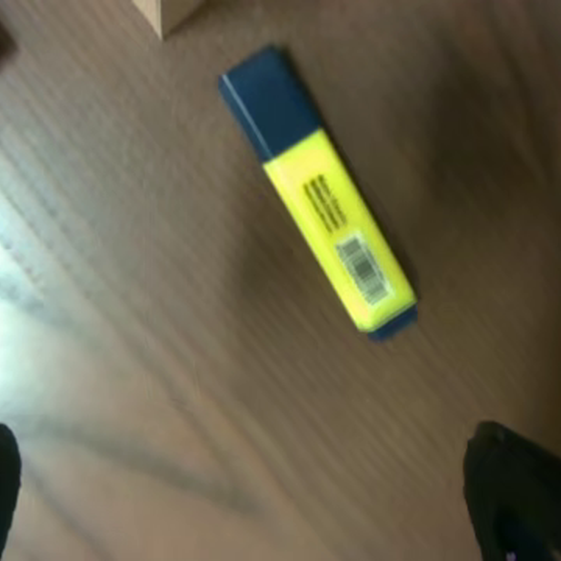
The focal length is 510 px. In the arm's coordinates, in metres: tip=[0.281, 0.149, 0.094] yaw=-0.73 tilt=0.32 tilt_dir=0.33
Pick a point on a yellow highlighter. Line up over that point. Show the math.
Yellow highlighter: at (265, 95)
Spot straight below the gripper: (197, 327)
Gap right in the picture ≈ 0.022 m
Gap up in the picture ≈ 0.084 m
Picture right, in the arm's axes = (cos(yaw), sin(yaw)) = (cos(-0.73), sin(-0.73)) = (0.745, -0.667)
Picture up, in the arm's axes = (-sin(yaw), cos(yaw)) = (0.667, 0.745)
Move = gap right × picture right + gap up × picture up = 0.022 × (0.745, -0.667) + 0.084 × (0.667, 0.745) = (0.072, 0.048) m
Target = tip + move = (0.281, 0.149) + (0.072, 0.048) = (0.353, 0.197) m
Length of the move = √(0.072² + 0.048²) = 0.087 m
Lined up to begin with (within 0.02 m)? 0.087 ≥ 0.02, so no
